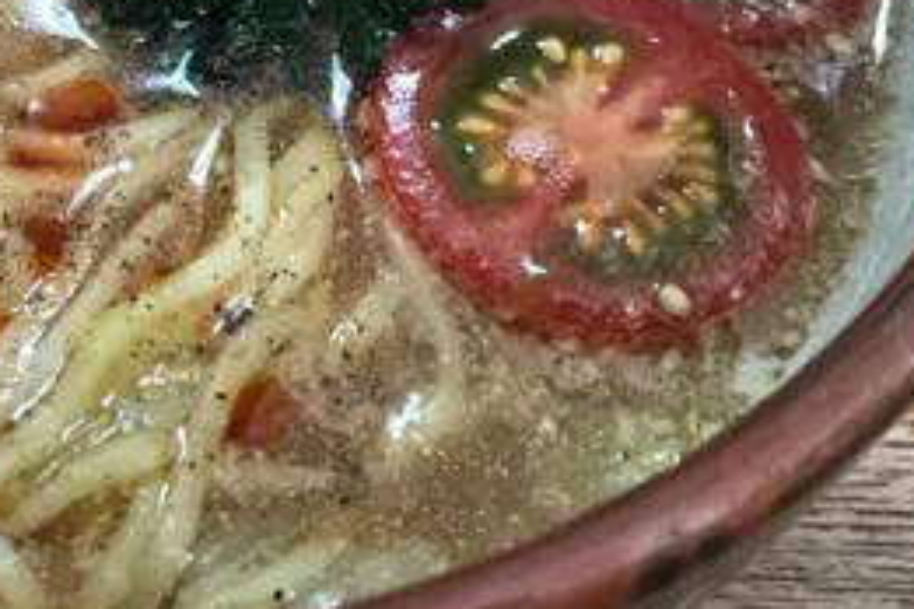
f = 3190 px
Checking: how far is the sliced tomato seen at 593,162 from my camera right now?
=> ~0.279 meters
